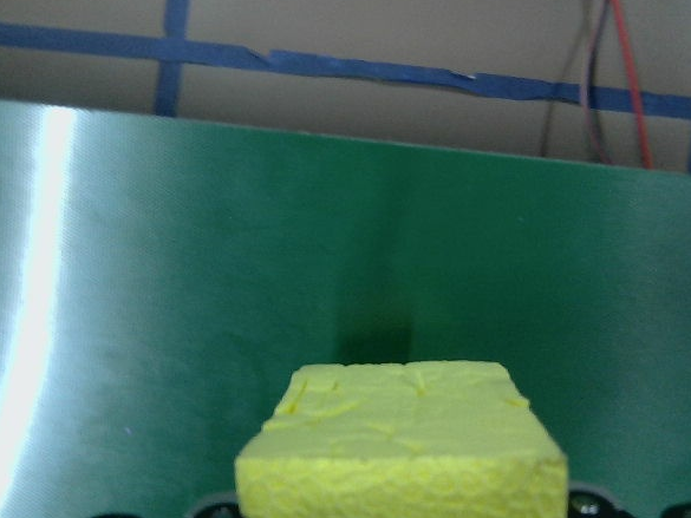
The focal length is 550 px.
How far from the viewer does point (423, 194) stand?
7.42 inches

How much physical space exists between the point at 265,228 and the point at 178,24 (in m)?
0.123

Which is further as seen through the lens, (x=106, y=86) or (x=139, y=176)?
(x=106, y=86)

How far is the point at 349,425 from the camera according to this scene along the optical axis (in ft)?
0.391

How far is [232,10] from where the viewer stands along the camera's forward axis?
0.818 feet

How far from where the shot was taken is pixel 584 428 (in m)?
0.197

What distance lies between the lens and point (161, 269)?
18.8 cm

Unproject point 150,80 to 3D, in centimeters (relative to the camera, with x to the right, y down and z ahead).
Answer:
(-8.8, -8.1, 25.0)

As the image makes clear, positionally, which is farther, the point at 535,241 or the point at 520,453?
the point at 535,241

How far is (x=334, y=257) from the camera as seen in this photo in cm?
18.9

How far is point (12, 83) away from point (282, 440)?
0.224 m

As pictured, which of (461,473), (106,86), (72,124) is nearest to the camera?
(461,473)

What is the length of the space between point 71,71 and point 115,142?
9.2cm

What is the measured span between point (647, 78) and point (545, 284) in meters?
0.140

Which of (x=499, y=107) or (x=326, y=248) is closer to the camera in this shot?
(x=326, y=248)

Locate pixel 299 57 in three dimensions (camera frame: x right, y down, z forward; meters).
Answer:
(-0.021, -0.093, 0.253)

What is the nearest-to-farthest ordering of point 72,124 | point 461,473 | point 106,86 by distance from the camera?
point 461,473 → point 72,124 → point 106,86

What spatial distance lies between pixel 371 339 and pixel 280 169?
0.067 m

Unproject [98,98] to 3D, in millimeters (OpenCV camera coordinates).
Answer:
(-112, -73, 250)

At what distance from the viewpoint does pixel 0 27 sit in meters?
0.243

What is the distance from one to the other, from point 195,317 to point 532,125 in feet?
0.586

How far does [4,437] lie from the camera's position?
0.191 m

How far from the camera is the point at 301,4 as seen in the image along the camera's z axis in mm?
251
